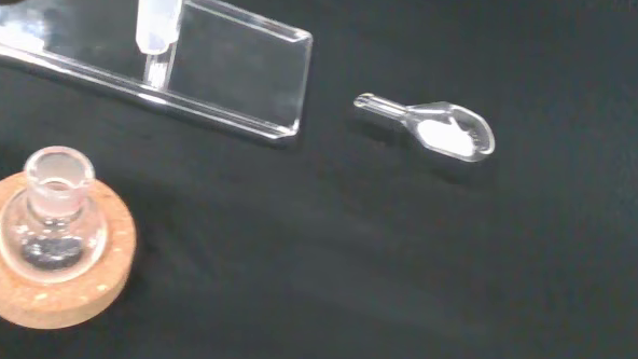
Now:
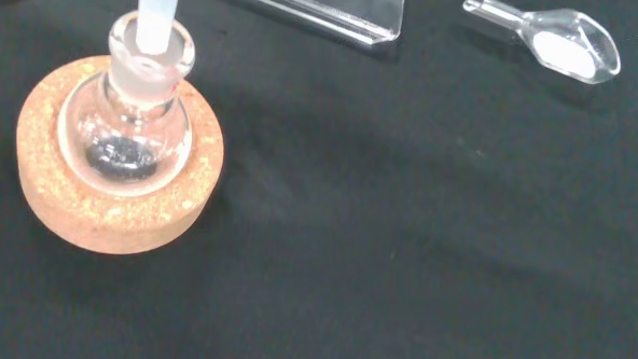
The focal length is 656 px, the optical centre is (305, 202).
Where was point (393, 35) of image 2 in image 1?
[293, 131]
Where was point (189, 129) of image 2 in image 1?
[102, 227]
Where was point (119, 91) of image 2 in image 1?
[36, 206]
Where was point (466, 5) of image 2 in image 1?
[357, 102]
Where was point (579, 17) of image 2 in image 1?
[453, 108]
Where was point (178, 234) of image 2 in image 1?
[101, 309]
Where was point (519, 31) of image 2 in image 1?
[404, 122]
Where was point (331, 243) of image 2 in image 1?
[233, 310]
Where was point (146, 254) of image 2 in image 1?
[73, 328]
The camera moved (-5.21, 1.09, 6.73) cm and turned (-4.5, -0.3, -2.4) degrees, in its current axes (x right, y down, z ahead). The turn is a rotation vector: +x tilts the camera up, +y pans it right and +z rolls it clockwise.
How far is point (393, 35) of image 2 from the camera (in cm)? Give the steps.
Match in image 1: (293, 131)
Lens distortion: small
With the camera's turn undone = (293, 131) rotated by (4.5, 0.3, 2.4) degrees = (300, 78)
Disparity in x = 300 - 393 = -93 px
Pixels from centre = 300 - 305 = -5 px
Depth = (focal length * move right - pixels from centre * move ahead) / disparity = (656 * (-5.21) - (-5) * 6.73) / (-93) = (-3417.76 - (-33.65)) / (-93) = -3384.11 / (-93) = 36.4 cm
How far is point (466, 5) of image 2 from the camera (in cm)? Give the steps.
Match in image 1: (357, 102)
Lens distortion: small
With the camera's turn undone = (357, 102) rotated by (4.5, 0.3, 2.4) degrees = (367, 51)
Disparity in x = 367 - 466 = -99 px
Pixels from centre = 367 - 305 = 62 px
Depth = (focal length * move right - pixels from centre * move ahead) / disparity = (656 * (-5.21) - 62 * 6.73) / (-99) = (-3417.76 - 417.26) / (-99) = -3835.02 / (-99) = 38.7 cm
